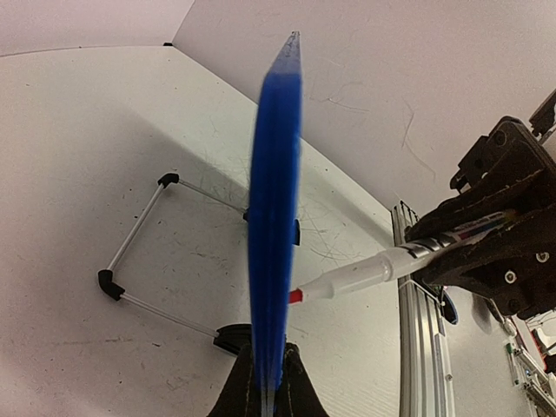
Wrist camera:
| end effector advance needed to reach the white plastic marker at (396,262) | 9 mm |
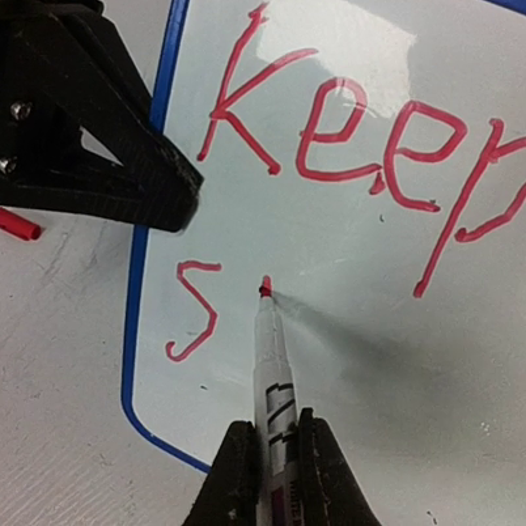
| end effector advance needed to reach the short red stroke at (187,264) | 63 mm |
